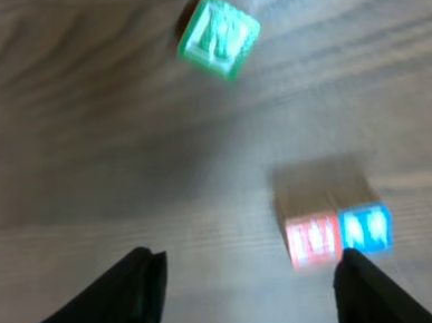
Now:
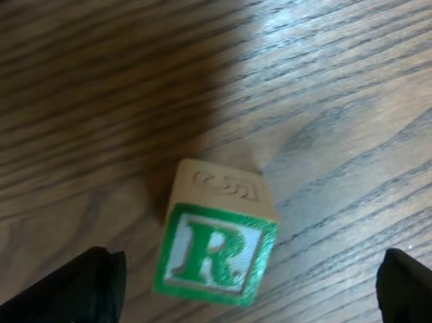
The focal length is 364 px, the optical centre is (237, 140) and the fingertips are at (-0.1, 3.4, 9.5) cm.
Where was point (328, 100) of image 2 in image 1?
out of view
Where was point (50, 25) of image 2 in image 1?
out of view
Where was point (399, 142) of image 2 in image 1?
[341, 19]
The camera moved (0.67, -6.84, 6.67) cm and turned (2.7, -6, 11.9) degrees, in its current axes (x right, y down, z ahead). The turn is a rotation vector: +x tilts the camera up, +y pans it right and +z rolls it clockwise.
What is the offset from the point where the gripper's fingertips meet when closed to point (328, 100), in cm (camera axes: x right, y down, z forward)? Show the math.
Match in image 1: out of view, so can't triangulate
Depth ≈ 11.8 cm
Right of the camera = (x − centre x) × depth ÷ focal length = (328 − 237) × 11.8 ÷ 364 = 2.9 cm
Down from the camera = (y − centre y) × depth ÷ focal length = (100 − 140) × 11.8 ÷ 364 = -1.3 cm
Offset = (right, down, depth) − fingertips = (2.9, -1.3, 11.8) − (-0.1, 3.4, 9.5) = (3.0, -4.7, 2.3) cm
Would the fingertips close on that exact spot? no
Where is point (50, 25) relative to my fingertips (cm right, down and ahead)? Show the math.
Match in image 1: out of view, so can't triangulate
Depth ≈ 10.4 cm
Right of the camera = (x − centre x) × depth ÷ focal length = (50 − 237) × 10.4 ÷ 364 = -5.3 cm
Down from the camera = (y − centre y) × depth ÷ focal length = (25 − 140) × 10.4 ÷ 364 = -3.3 cm
Offset = (right, down, depth) − fingertips = (-5.3, -3.3, 10.4) − (-0.1, 3.4, 9.5) = (-5.2, -6.7, 0.9) cm
Would the fingertips close on that exact spot? no
